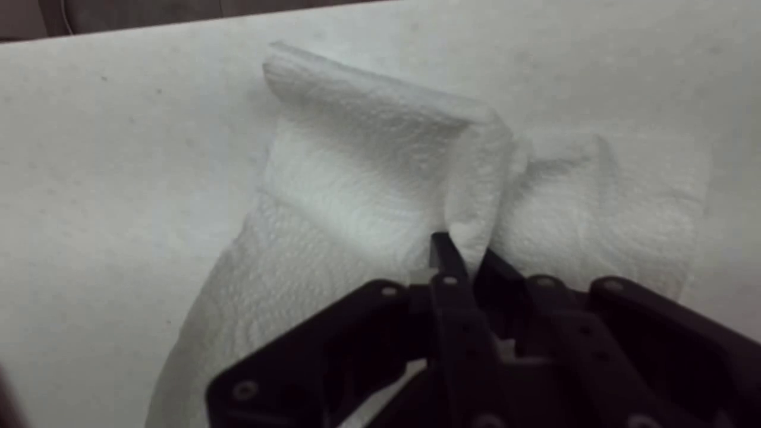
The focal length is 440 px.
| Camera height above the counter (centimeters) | 16.0 |
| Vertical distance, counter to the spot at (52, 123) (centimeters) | 0.0 |
